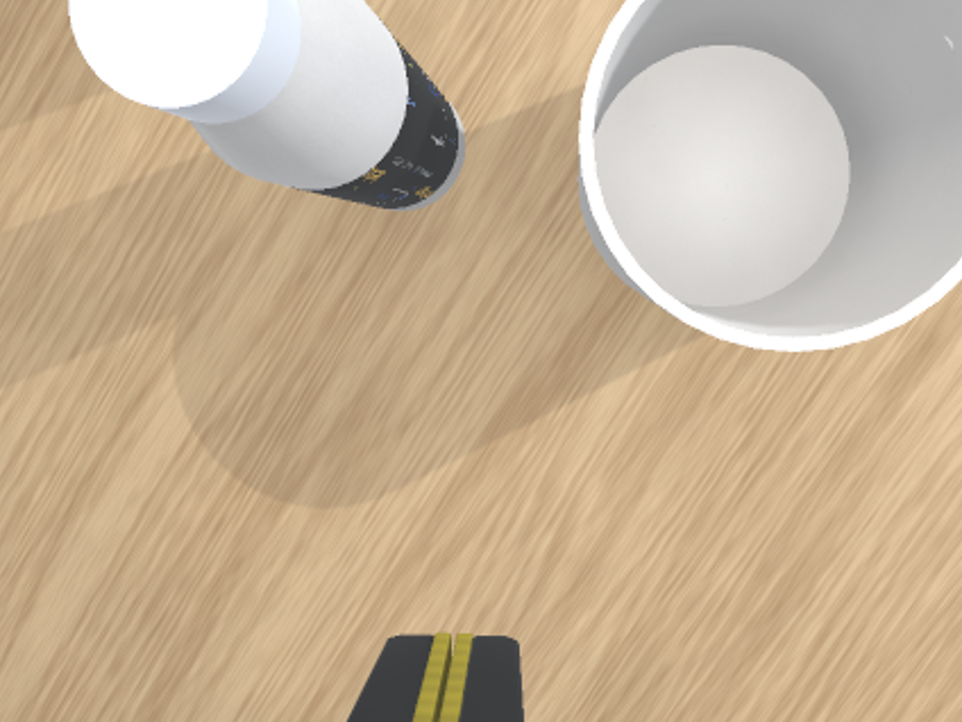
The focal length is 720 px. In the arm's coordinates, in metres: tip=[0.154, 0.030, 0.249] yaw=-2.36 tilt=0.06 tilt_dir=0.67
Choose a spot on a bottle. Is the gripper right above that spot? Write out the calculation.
Bottle: at (248, 51)
Spot straight below the gripper: (529, 404)
Gap right in the image ≈ -0.034 m
Gap up in the image ≈ 0.081 m
Image right, in the arm's axes = (cos(yaw), sin(yaw)) = (cos(-2.36), sin(-2.36)) = (-0.710, -0.704)
Image up, in the arm's axes = (-sin(yaw), cos(yaw)) = (0.704, -0.710)
Move = gap right × image right + gap up × image up = -0.034 × (-0.710, -0.704) + 0.081 × (0.704, -0.710) = (0.081, -0.034) m
Goal = tip + move = (0.154, 0.030) + (0.081, -0.034) = (0.235, -0.004) m
Distance to move = √(0.081² + (-0.034)²) = 0.088 m
Lined up (within 0.02 m)? 0.088 ≥ 0.02, so no
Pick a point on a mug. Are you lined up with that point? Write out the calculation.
Mug: at (806, 128)
Spot straight below the gripper: (529, 404)
Gap right in the image ≈ 0.089 m
Gap up in the image ≈ 0.094 m
Image right, in the arm's axes = (cos(yaw), sin(yaw)) = (cos(-2.36), sin(-2.36)) = (-0.710, -0.704)
Image up, in the arm's axes = (-sin(yaw), cos(yaw)) = (0.704, -0.710)
Move = gap right × image right + gap up × image up = 0.089 × (-0.710, -0.704) + 0.094 × (0.704, -0.710) = (0.003, -0.129) m
Goal = tip + move = (0.154, 0.030) + (0.003, -0.129) = (0.157, -0.099) m
Distance to move = √(0.003² + (-0.129)²) = 0.129 m
Lined up (within 0.02 m)? 0.129 ≥ 0.02, so no
